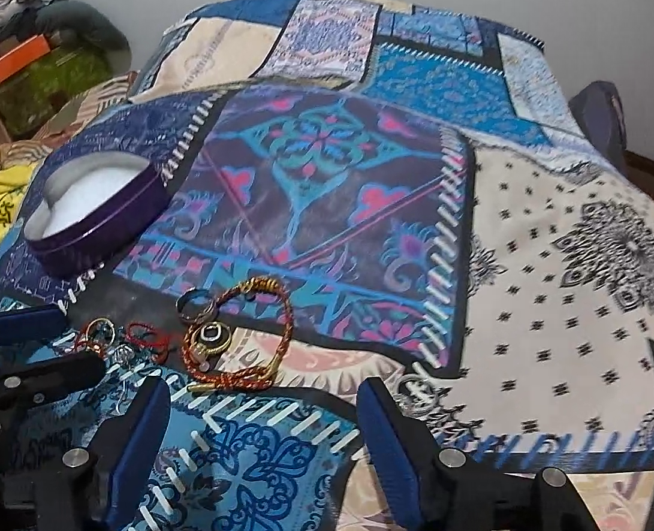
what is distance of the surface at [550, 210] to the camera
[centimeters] 20.8 cm
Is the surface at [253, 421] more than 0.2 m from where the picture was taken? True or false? false
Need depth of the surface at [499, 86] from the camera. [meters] 0.500 m
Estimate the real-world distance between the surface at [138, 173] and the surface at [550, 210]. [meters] 0.263 m
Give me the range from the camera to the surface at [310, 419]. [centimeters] 14.1 cm
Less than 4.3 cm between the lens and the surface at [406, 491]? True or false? false
